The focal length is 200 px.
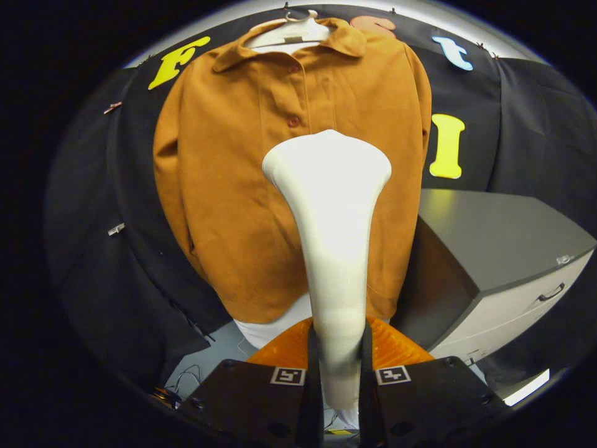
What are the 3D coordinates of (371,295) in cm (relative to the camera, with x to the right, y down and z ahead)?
(12.0, 14.2, 31.1)

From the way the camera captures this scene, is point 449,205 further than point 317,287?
Yes

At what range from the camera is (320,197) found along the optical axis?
0.106 meters

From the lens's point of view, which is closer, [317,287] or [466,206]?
[317,287]

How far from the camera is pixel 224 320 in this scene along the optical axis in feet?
3.958

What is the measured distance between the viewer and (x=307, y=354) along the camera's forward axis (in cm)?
8.5

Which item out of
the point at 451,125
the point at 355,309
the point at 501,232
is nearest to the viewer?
the point at 355,309

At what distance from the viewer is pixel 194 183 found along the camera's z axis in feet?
0.869

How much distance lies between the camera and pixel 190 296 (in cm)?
95.5

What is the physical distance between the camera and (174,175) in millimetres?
266

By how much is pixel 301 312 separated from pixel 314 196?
0.328 metres

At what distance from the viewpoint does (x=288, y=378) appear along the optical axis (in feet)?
0.199

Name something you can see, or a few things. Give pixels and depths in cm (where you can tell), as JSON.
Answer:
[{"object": "round button", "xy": [293, 122], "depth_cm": 23.4}, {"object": "white plastic garment steamer", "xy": [331, 236], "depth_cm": 10.4}, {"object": "grey cabinet", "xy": [499, 236], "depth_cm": 18.1}, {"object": "white hanger", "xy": [290, 33]}, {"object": "rust-orange long-sleeved shirt", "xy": [231, 186], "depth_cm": 27.2}, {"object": "dark curved handle", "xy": [551, 292]}]

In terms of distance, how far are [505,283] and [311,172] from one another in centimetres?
21.9

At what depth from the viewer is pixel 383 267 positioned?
294 mm

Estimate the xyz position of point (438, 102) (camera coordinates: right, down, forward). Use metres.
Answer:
(0.487, -0.552, 0.496)

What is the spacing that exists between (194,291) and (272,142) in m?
1.022

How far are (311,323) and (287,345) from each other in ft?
0.102
